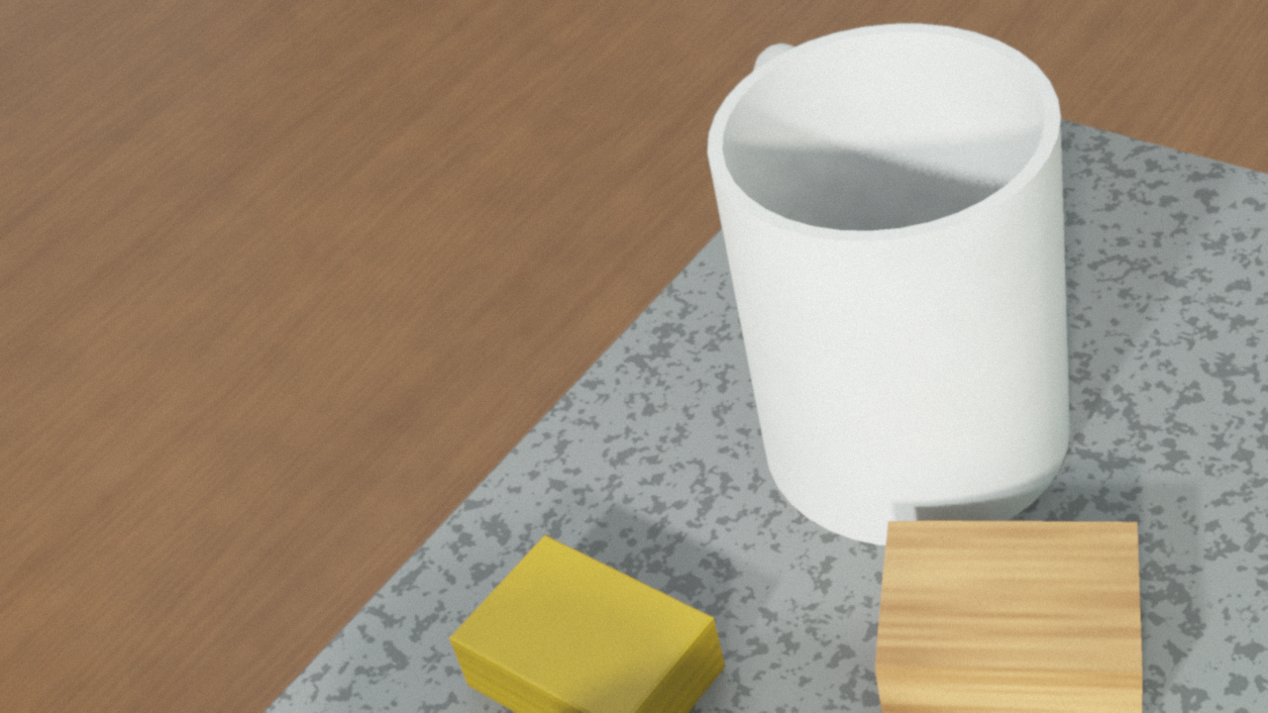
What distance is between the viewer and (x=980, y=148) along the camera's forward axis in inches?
16.89

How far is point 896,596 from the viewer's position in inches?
15.54

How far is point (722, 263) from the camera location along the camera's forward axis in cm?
51.4

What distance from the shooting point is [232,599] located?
1559mm

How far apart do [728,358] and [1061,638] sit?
0.135 meters

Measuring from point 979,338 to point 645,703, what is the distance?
10.3cm

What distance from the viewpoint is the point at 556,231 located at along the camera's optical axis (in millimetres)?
1829

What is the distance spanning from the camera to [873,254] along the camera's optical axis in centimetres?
37.1

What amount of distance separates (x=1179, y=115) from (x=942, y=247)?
150.2 cm

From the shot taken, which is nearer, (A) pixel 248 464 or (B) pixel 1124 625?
(B) pixel 1124 625

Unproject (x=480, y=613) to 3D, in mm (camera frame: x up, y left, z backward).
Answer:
(-57, 34, -415)

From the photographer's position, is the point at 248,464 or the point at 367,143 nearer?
the point at 248,464

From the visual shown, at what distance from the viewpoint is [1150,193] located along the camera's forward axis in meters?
0.503

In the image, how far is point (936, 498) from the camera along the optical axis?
42.0cm

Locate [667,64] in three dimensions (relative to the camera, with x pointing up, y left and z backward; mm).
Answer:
(309, -35, -1997)

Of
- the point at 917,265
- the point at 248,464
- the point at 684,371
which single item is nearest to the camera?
the point at 917,265

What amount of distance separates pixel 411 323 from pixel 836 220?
1342 millimetres

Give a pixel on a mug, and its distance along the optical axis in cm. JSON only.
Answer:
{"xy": [907, 316], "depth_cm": 38.2}
